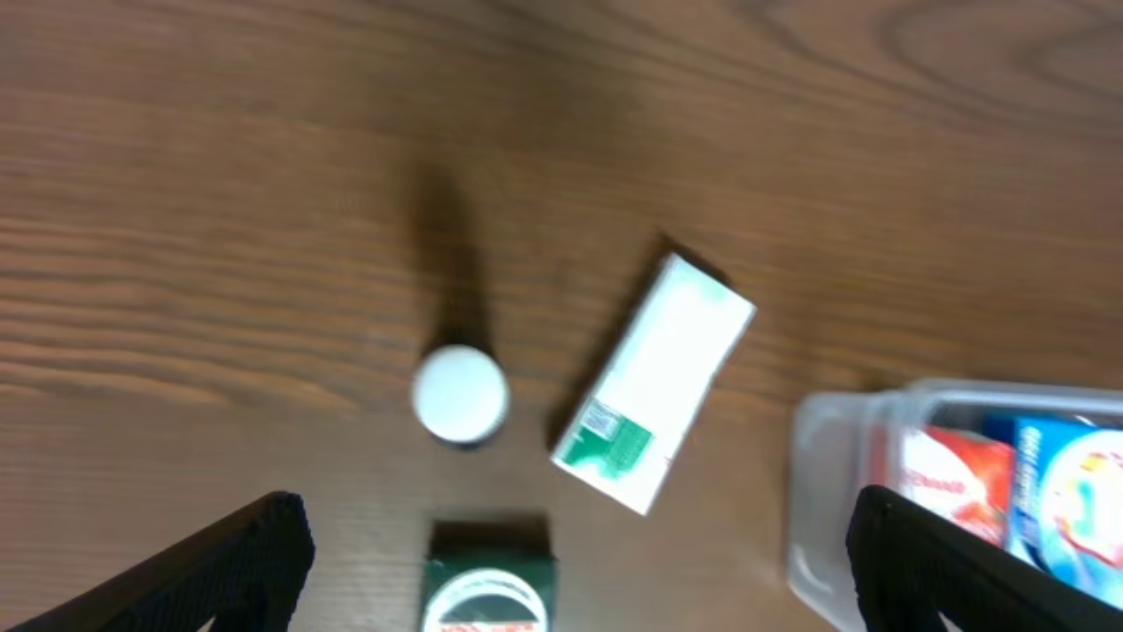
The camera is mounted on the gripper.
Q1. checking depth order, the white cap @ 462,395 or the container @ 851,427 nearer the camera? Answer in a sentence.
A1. The white cap is the nearer one.

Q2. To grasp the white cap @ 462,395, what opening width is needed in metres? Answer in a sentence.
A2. I'd estimate 0.030 m.

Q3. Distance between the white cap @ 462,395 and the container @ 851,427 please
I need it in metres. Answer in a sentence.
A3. That's roughly 0.187 m.

